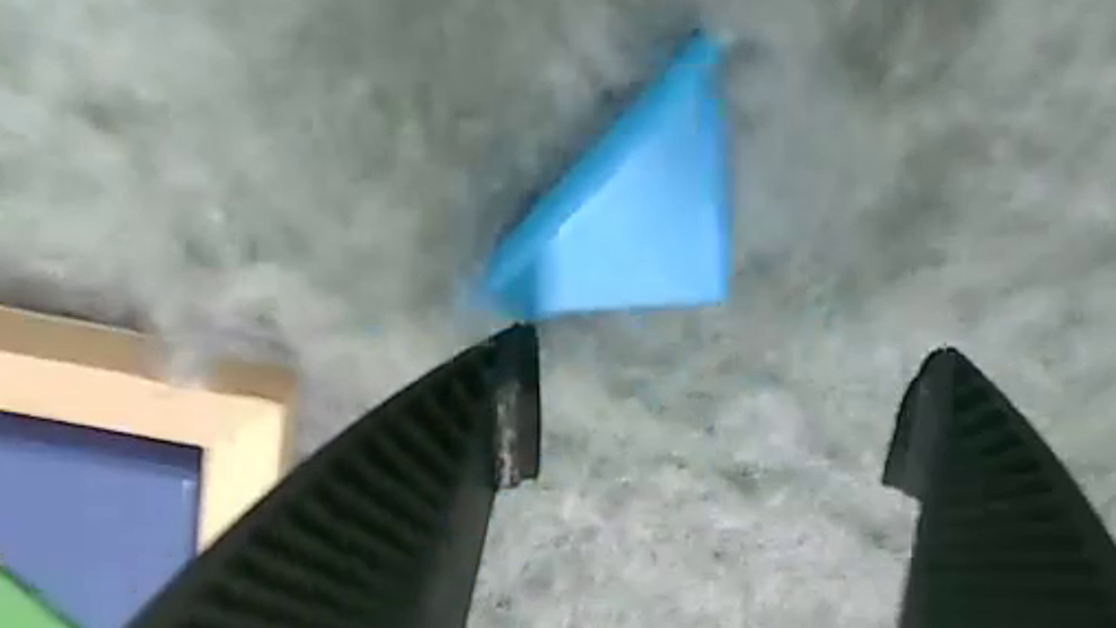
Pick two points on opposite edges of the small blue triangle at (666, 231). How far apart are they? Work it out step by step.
True size ≈ 2.4 cm
Edge pixels: (585, 155), (727, 287)
Size in pixels = √((727 - 585)² + (287 - 155)²) = 194 px
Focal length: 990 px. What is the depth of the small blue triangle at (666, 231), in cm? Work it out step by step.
Distance = focal length × true size / size in pixels = 990 × 2.4 / 194 = 12.2 cm
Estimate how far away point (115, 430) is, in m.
0.138
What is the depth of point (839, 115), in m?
0.124
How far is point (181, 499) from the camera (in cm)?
13.8
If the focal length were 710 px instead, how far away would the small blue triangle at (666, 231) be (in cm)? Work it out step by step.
Distance = focal length × true size / size in pixels = 710 × 2.4 / 194 = 8.8 cm
